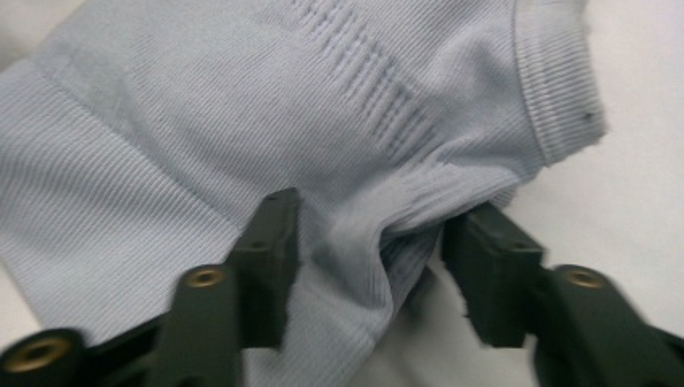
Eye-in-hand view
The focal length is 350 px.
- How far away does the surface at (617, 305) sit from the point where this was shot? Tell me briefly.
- The camera depth at the surface at (617, 305) is 5.9 cm.
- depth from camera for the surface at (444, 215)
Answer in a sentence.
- Relative to the camera, the surface at (444, 215) sits at a depth of 8.4 cm.
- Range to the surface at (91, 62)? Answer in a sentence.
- Seen from the camera, the surface at (91, 62) lies at a depth of 13.7 cm.
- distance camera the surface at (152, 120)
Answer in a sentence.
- The surface at (152, 120) has a depth from the camera of 11.8 cm.
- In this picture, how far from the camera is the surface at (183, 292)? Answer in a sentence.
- Seen from the camera, the surface at (183, 292) lies at a depth of 6.2 cm.
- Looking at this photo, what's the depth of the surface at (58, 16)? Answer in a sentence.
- Relative to the camera, the surface at (58, 16) sits at a depth of 20.5 cm.
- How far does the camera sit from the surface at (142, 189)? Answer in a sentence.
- The z-distance from the camera to the surface at (142, 189) is 11.3 cm.
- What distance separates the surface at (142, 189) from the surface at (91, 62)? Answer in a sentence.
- The vector from the surface at (142, 189) to the surface at (91, 62) has a length of 6.6 cm.
